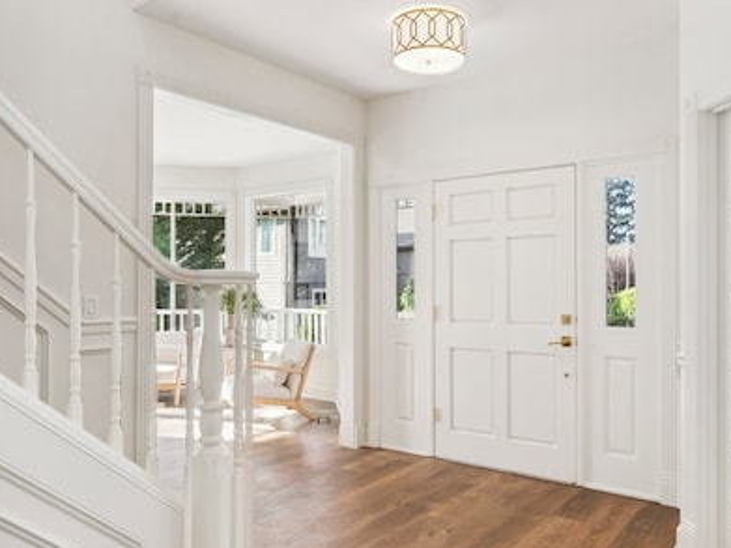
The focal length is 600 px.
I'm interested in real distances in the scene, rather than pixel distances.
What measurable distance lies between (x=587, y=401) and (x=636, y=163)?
147cm

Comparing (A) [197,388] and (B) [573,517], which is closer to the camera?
(A) [197,388]

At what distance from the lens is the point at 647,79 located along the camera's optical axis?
3.39m

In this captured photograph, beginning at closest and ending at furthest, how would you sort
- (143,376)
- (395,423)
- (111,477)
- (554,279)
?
1. (111,477)
2. (143,376)
3. (554,279)
4. (395,423)

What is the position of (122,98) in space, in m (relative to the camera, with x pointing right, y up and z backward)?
(-1.22, 0.89, -3.20)

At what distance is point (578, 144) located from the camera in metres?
3.67

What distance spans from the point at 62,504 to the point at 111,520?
6.2 inches

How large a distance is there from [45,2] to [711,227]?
3156 mm

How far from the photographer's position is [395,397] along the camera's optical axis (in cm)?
458

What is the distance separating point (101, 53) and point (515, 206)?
2529mm

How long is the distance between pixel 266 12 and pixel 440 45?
96 cm

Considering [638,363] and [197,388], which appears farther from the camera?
[638,363]

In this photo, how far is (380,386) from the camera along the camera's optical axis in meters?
4.64

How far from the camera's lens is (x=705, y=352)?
2499 millimetres

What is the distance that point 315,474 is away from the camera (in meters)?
4.00

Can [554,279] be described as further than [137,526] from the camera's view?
Yes

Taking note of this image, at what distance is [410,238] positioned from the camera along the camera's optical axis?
453 cm

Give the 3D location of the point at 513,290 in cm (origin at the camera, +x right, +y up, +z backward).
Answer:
(100, -11, -397)

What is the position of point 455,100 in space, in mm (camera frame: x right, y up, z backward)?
(643, 1225, -4251)

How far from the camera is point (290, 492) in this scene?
363cm

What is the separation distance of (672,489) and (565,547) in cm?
90

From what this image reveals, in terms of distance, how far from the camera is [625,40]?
134 inches

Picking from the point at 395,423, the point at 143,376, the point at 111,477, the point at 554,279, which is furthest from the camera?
the point at 395,423
